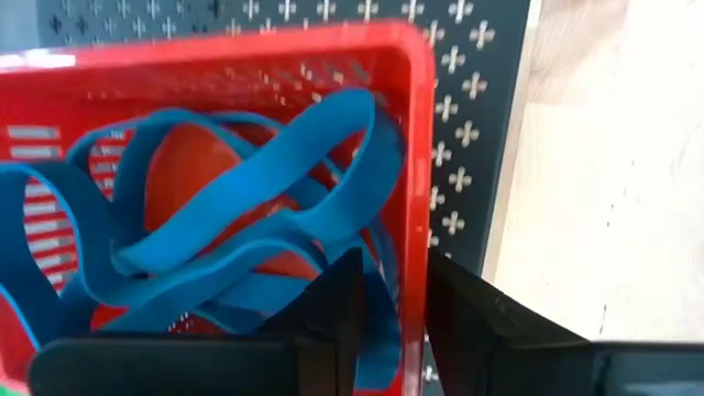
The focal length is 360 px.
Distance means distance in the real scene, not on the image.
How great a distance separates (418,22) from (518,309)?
104mm

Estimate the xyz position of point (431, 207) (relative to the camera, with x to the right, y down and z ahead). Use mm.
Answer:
(29, 2, 135)

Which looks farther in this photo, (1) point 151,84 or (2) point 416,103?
(1) point 151,84

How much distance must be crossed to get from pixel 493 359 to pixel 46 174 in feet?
0.522

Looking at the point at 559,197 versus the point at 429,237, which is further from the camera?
the point at 559,197

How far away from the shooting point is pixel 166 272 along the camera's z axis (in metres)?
0.137

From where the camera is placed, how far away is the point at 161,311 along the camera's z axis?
0.136 metres

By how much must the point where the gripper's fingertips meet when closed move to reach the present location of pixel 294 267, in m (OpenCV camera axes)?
(-0.036, 0.010, 0.043)

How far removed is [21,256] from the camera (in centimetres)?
13.8

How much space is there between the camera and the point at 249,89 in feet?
0.410

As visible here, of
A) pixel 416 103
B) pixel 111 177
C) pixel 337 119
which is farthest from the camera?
pixel 111 177

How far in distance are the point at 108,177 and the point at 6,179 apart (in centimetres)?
3.7

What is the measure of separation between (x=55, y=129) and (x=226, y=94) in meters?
0.086

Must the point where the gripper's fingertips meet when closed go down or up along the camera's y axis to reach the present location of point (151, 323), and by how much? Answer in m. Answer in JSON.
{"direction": "down", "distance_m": 0.028}

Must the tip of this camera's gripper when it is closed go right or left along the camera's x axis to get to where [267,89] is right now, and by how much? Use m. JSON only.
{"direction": "left", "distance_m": 0.041}

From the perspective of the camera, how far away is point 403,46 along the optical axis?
8.0cm

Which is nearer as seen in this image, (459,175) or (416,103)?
(416,103)

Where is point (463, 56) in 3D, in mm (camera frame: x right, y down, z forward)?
(38, -50, 124)

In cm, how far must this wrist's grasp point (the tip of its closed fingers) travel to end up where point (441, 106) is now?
6.1

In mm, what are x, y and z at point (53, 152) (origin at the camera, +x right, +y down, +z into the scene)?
(-131, -21, 153)

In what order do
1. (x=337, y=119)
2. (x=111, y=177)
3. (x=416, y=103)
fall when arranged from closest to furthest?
(x=416, y=103), (x=337, y=119), (x=111, y=177)

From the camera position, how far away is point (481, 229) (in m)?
0.132

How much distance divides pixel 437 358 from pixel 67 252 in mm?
171

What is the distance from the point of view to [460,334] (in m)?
0.074

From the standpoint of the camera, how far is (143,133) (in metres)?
0.156

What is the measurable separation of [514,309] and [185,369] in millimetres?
58

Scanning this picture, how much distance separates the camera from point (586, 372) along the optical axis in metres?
0.040
